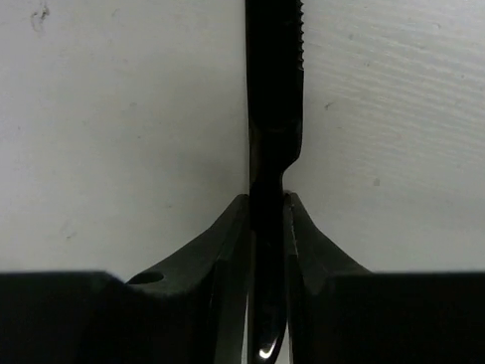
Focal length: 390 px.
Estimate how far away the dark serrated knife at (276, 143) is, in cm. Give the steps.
Actual size ≈ 1.9 cm
Opposite edges: (249, 144), (301, 143)
Size in pixels = √((301 − 249)² + (144 − 143)²) = 52 px
Depth = focal length × actual size ÷ size in pixels = 390 × 1.9 ÷ 52 = 14.2 cm
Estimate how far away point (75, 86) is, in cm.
14.9
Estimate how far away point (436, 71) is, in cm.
13.1
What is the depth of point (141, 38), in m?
0.140
